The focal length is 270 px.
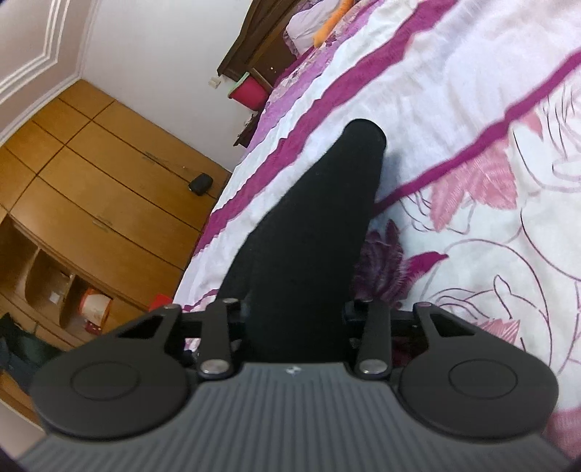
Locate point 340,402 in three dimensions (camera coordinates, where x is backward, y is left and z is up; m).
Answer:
(-0.045, -0.009, -0.036)

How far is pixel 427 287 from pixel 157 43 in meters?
2.566

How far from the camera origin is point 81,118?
183.8 cm

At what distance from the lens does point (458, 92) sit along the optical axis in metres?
0.166

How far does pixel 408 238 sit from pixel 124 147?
8.534 ft

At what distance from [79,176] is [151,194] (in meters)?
0.689

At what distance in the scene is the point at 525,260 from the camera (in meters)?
0.085

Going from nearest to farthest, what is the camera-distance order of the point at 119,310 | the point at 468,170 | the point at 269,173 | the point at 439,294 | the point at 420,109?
the point at 439,294 < the point at 468,170 < the point at 420,109 < the point at 269,173 < the point at 119,310

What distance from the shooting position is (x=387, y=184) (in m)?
0.194

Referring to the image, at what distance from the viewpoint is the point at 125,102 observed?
2.198 m

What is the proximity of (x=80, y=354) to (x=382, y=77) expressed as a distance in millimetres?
355

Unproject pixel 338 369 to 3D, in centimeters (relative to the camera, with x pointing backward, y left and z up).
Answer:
(-5.7, -1.0, -3.4)

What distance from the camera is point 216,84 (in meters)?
2.000

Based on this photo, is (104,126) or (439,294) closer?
(439,294)

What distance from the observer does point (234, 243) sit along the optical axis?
0.455 meters

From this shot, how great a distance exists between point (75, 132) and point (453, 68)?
2752mm

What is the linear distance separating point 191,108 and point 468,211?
2.569 meters

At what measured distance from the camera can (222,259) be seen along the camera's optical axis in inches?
18.65

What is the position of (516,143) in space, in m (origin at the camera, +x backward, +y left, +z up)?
(-0.112, -0.129, 0.047)

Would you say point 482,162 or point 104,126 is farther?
point 104,126

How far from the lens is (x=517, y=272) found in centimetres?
8.6

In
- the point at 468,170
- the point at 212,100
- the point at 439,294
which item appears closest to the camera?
the point at 439,294

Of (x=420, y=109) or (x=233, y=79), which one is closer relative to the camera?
(x=420, y=109)
